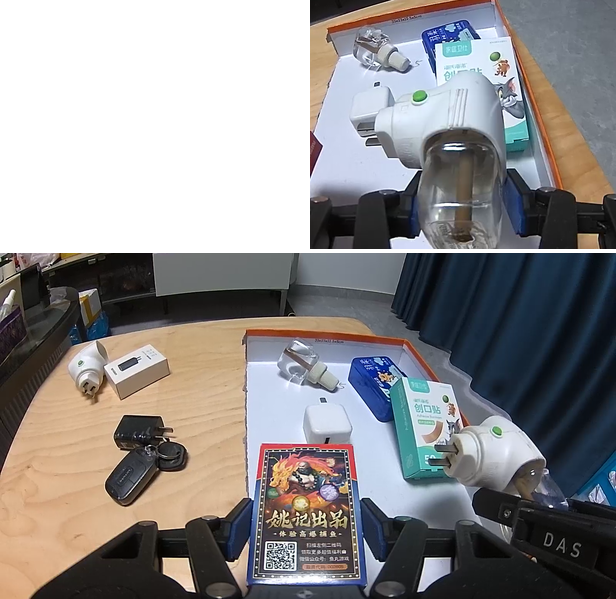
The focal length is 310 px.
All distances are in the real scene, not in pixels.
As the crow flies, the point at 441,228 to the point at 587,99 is 31 in.
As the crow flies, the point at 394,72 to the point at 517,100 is 7 in.
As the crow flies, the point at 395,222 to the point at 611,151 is 28 in.
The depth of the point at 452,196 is 4 in.
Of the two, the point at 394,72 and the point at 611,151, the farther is the point at 611,151.
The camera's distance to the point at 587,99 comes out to 32 in.
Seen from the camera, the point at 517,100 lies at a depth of 10 in.
